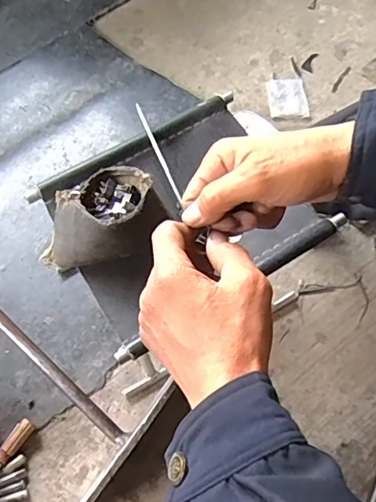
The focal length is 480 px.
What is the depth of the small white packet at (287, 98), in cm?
92.3
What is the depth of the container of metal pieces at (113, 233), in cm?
52.8
